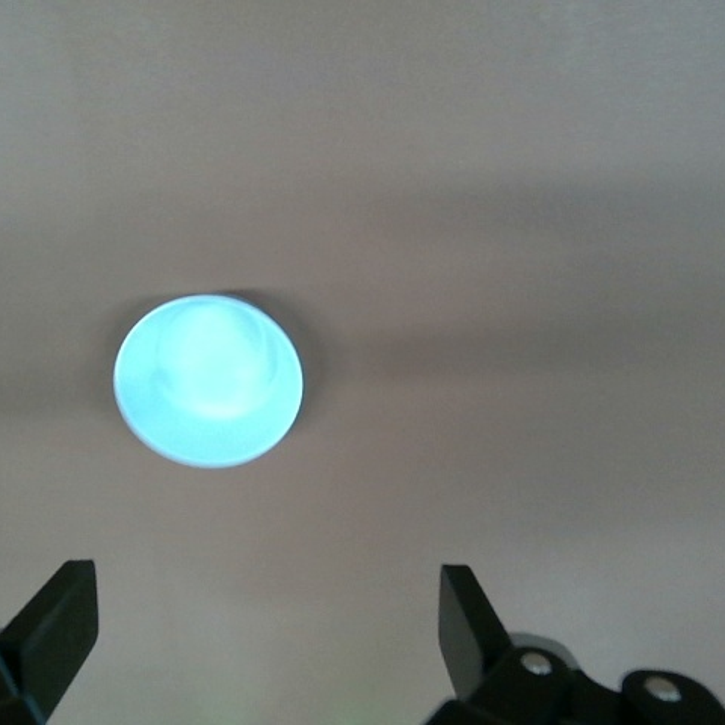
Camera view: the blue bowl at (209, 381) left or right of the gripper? left
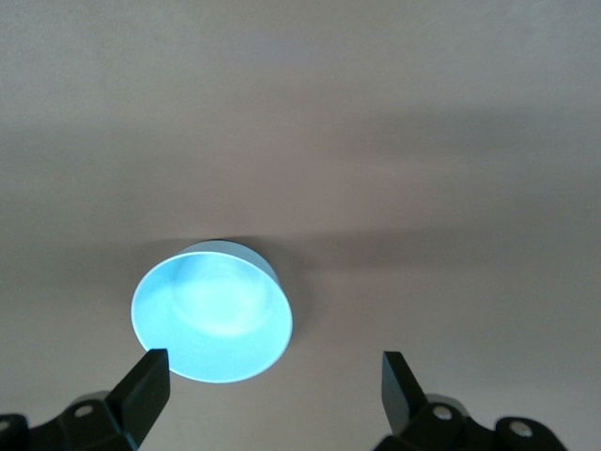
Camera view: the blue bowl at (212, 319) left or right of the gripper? left
